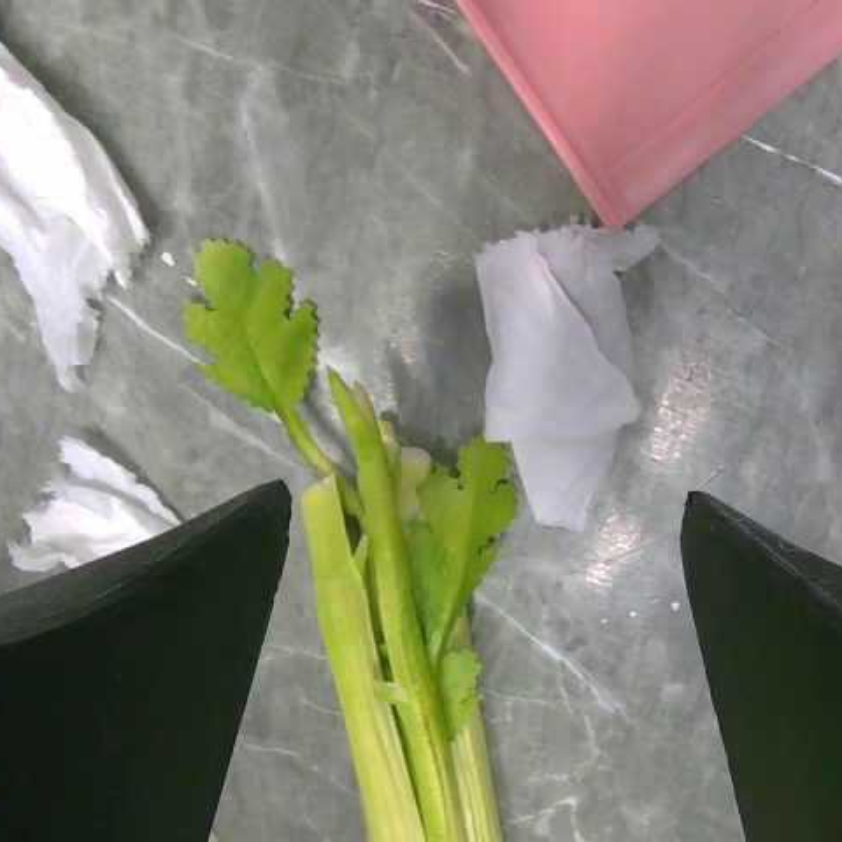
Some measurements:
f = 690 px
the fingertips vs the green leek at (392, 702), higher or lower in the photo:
higher
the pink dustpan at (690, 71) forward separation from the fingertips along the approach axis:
5.0 in
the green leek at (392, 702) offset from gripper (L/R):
1.3 in to the left
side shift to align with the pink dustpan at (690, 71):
2.2 in to the right
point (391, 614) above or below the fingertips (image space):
below
